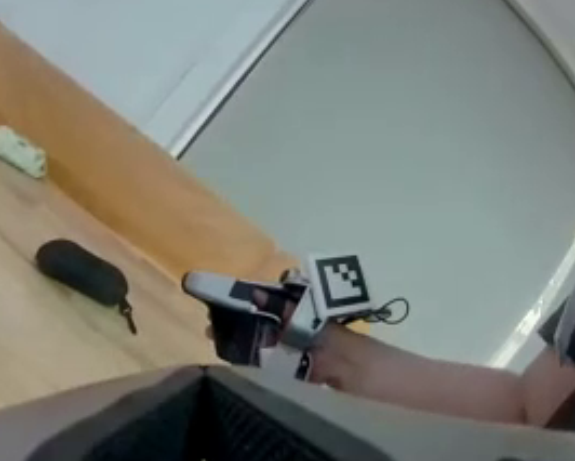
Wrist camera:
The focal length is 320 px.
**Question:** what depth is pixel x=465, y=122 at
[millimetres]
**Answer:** Depth: 1273 mm.

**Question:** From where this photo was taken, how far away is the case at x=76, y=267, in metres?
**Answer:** It's 0.428 m away.

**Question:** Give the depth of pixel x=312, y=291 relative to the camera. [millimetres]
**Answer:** Around 326 mm.

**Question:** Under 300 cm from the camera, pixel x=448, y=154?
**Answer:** yes

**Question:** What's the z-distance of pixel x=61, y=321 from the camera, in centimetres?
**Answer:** The camera is 36.4 cm from pixel x=61, y=321.

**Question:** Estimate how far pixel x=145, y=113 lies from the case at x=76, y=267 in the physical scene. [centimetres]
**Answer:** I get 56.6 cm.

